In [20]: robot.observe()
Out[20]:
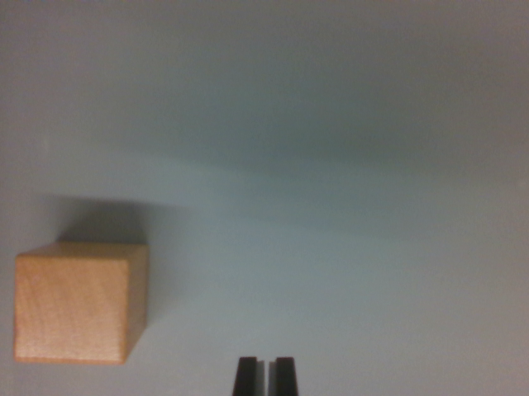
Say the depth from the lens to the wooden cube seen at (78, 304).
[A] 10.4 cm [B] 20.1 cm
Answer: [B]
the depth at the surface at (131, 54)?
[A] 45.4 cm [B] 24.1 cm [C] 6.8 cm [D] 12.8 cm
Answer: [B]
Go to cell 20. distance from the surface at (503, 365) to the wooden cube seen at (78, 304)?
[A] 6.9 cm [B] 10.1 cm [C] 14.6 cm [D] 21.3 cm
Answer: [D]
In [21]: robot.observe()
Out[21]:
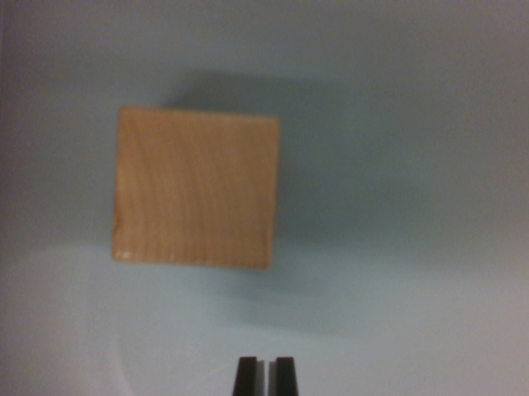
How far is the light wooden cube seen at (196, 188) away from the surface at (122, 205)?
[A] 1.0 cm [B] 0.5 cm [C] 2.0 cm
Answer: [C]
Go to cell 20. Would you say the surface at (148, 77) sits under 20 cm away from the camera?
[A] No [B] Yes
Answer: [A]
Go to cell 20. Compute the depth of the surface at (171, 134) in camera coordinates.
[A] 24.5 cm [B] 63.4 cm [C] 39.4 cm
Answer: [A]
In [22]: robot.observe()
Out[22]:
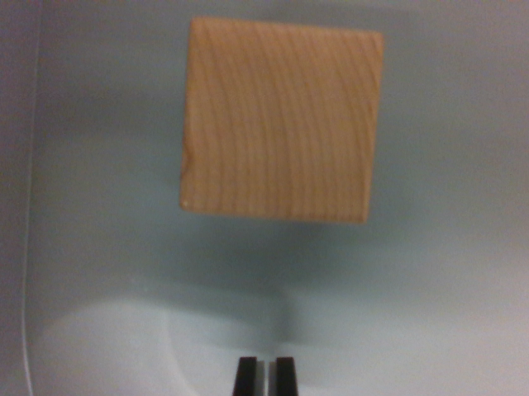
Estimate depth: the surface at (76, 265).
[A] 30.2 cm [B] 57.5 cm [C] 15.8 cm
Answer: [C]
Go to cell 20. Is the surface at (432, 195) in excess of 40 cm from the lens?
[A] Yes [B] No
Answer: [B]
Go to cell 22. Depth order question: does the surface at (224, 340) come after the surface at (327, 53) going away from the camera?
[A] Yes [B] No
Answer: [A]
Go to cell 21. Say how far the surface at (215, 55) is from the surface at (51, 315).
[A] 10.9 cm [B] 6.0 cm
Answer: [A]
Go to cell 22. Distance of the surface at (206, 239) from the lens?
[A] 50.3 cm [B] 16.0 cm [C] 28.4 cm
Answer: [B]
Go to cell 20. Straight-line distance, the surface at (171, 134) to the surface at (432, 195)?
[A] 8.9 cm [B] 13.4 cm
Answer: [B]
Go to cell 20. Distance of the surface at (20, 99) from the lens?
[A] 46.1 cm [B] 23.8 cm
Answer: [B]
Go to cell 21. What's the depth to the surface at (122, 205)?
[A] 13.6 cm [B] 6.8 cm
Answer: [A]
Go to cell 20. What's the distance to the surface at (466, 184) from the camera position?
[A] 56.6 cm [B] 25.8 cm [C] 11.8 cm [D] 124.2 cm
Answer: [B]
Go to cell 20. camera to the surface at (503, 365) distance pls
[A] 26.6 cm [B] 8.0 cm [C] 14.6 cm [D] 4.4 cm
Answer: [A]
